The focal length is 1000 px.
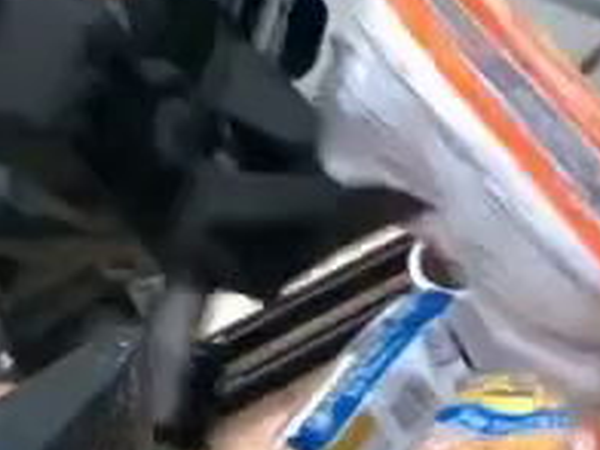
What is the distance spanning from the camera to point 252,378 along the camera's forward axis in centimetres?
72.9

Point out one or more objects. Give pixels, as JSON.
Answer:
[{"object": "lifted packet", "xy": [537, 163]}]

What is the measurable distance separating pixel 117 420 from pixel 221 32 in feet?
0.852

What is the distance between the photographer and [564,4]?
9.920 ft

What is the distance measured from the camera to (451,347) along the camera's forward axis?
0.600 meters

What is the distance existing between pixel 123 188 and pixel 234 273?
0.148ft

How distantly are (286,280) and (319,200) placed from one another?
3.2cm

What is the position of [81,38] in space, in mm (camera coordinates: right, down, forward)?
(-65, -56, 300)

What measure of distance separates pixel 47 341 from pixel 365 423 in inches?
8.45

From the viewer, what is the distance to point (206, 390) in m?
0.729

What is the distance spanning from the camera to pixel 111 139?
1.053 feet

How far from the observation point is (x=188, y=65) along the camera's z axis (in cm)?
34.3

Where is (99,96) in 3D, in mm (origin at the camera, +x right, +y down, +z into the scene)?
(-61, -40, 310)

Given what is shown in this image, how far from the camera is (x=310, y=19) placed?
37.1 centimetres

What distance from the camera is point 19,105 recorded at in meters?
0.311
